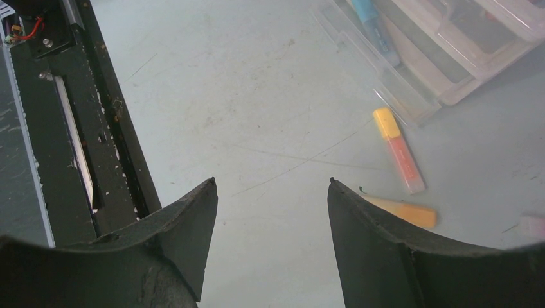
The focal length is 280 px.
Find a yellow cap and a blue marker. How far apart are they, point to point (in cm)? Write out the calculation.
Yellow cap: pixel (383, 115), depth ~ 36.3 cm
Blue marker: pixel (377, 34), depth ~ 38.7 cm
Gap in the image plane ~ 11.7 cm
Depth gap = 38.7 - 36.3 = 2.4 cm
Straight-line distance = sqrt(gap in the image plane**2 + depth gap**2) = sqrt(11.7**2 + 2.4**2) = 11.9 cm
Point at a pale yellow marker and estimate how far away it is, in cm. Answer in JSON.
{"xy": [417, 214], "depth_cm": 32.9}
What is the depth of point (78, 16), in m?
0.467
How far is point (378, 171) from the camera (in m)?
0.360
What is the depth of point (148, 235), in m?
0.076
